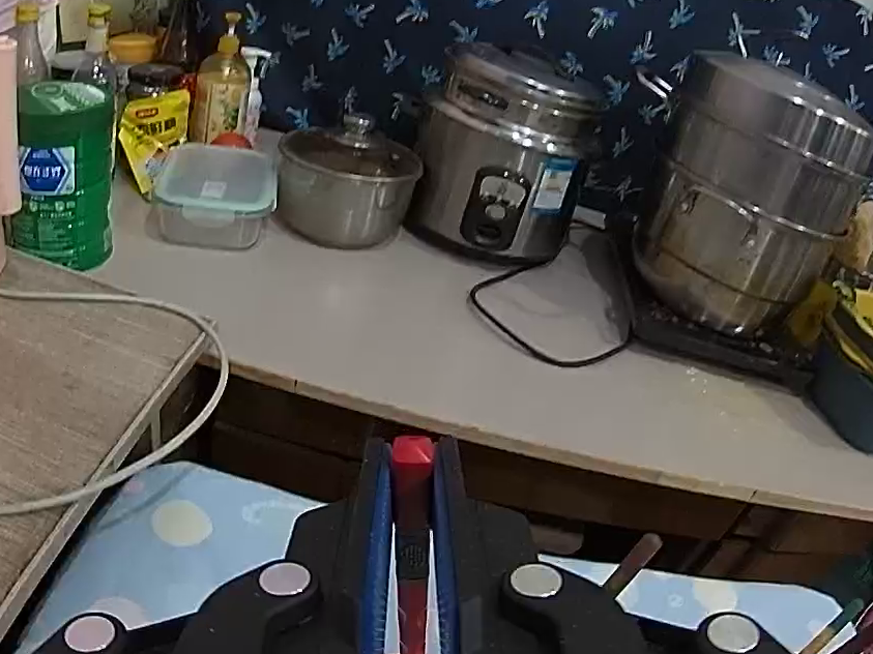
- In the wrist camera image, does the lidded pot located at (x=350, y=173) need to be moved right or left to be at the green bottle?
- Left
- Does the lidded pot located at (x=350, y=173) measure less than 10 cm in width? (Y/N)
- N
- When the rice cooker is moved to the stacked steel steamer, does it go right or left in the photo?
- Right
